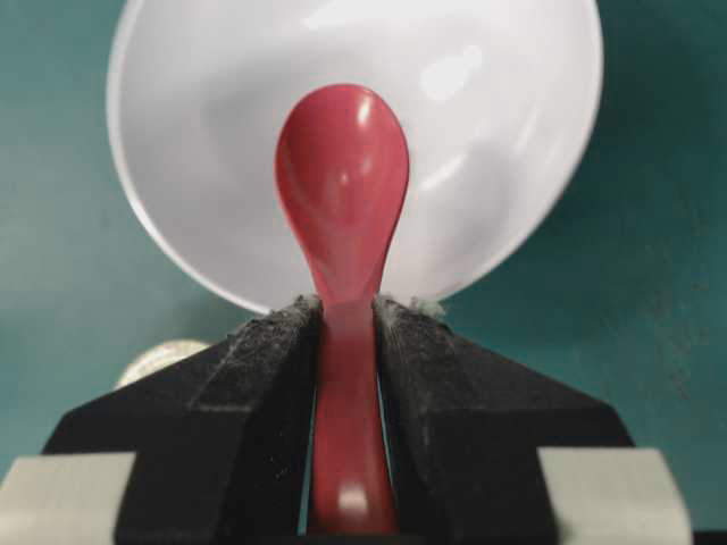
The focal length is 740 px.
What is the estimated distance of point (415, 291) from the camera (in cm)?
22.9

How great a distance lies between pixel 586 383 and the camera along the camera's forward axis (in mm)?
264

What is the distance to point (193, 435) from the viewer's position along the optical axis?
0.271 ft

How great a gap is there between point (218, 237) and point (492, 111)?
4.30 inches

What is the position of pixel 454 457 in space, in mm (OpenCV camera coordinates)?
(10, 19, 80)

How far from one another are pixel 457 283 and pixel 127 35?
0.457ft

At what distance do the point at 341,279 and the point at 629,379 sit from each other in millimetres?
141

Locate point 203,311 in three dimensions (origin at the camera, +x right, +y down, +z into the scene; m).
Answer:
(-0.063, 0.012, 0.300)

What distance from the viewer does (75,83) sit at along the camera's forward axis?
32.8 cm

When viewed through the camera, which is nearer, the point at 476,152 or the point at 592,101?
the point at 592,101

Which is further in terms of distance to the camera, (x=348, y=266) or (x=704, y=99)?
(x=704, y=99)

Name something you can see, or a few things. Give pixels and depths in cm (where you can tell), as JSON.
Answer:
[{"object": "spoon", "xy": [342, 170]}, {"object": "bowl", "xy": [489, 126], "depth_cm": 27.0}]

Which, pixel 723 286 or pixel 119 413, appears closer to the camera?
pixel 119 413

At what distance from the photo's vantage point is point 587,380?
0.264 m

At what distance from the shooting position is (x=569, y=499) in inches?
2.92

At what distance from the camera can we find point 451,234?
0.250 meters

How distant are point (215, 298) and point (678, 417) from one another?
0.180 m

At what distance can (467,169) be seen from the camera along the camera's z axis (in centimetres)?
26.8
